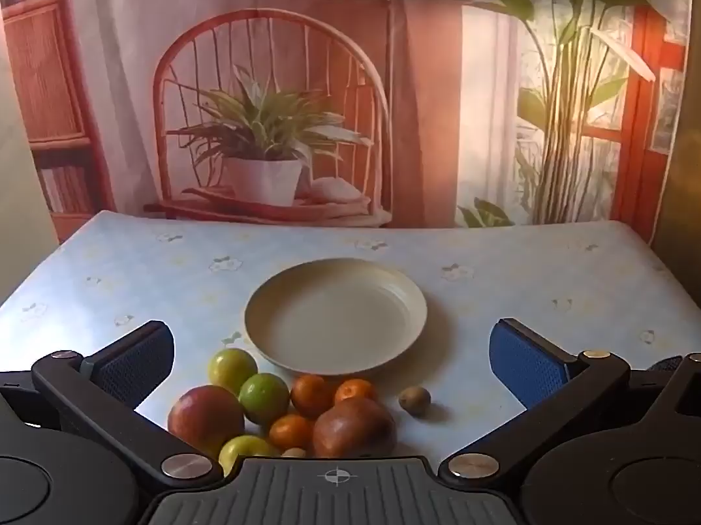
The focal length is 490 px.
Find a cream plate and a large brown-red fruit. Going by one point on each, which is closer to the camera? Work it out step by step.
Cream plate: pixel (322, 317), depth ≈ 53.4 cm
Large brown-red fruit: pixel (207, 417), depth ≈ 35.5 cm
Depths: 35.5 < 53.4
Closer to the camera: large brown-red fruit
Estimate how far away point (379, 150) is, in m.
0.77
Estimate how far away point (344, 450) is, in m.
0.34
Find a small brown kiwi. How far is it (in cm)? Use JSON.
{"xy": [413, 399], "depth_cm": 40.2}
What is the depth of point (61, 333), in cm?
52.0
